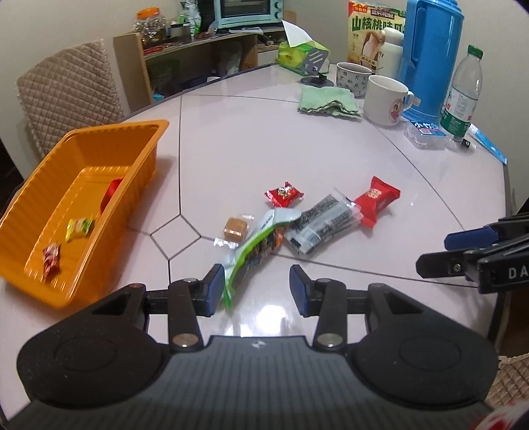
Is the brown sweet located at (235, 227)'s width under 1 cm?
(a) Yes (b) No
b

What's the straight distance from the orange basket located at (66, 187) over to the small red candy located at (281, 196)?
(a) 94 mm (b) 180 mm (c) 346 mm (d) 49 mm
c

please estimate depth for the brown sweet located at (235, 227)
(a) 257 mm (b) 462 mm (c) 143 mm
a

